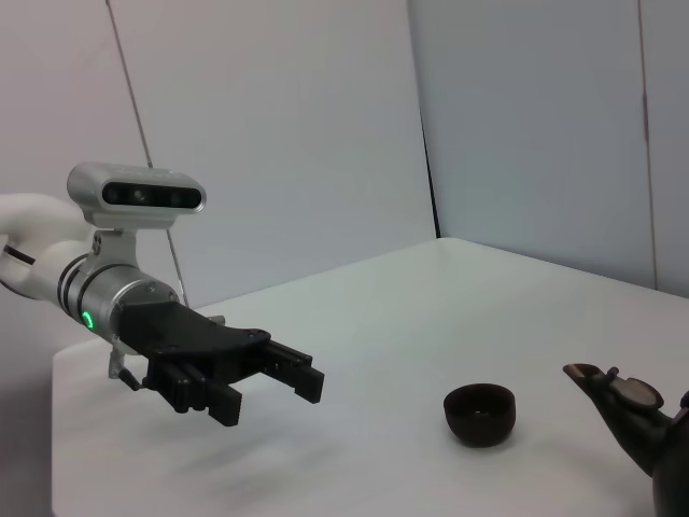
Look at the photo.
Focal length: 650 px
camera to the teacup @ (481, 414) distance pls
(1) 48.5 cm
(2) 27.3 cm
1
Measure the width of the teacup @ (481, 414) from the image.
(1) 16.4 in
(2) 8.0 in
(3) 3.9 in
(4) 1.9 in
4
